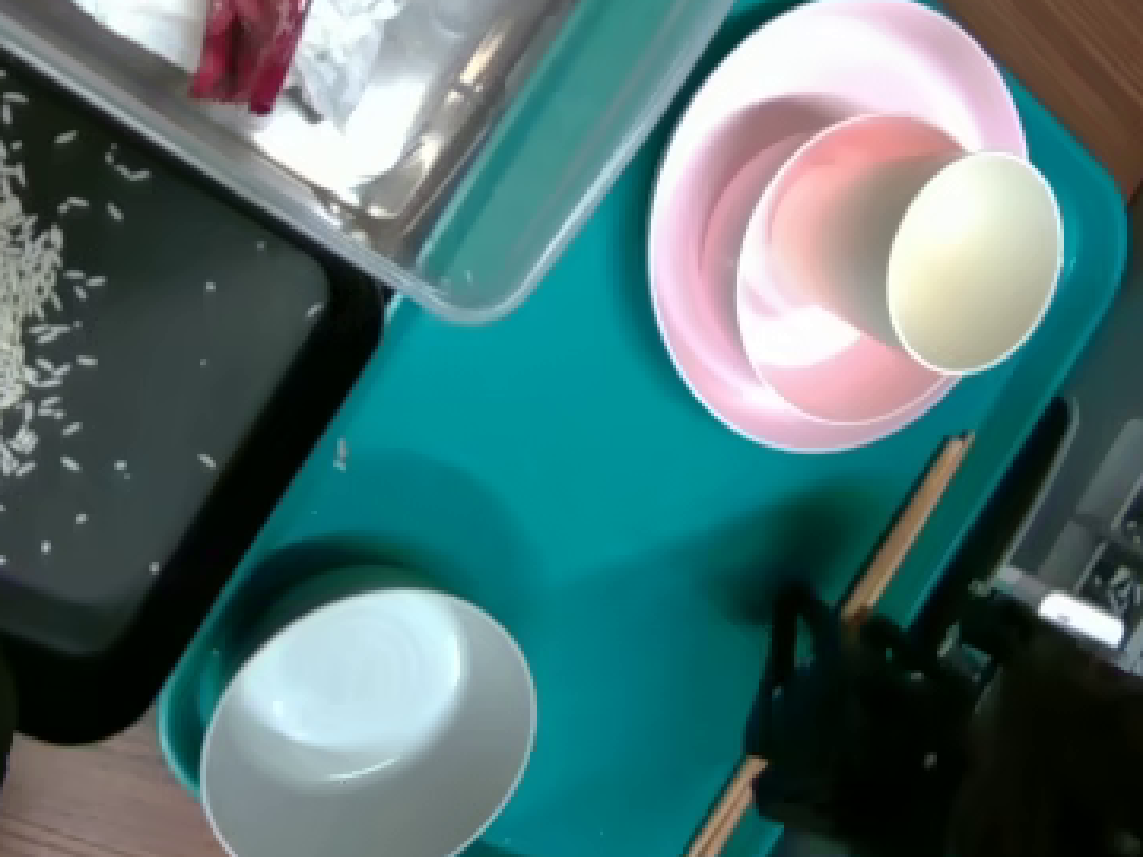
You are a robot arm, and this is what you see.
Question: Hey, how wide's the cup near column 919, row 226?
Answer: 6.7 cm.

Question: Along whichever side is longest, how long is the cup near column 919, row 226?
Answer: 10.6 cm.

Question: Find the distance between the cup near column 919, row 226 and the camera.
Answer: 34.1 cm.

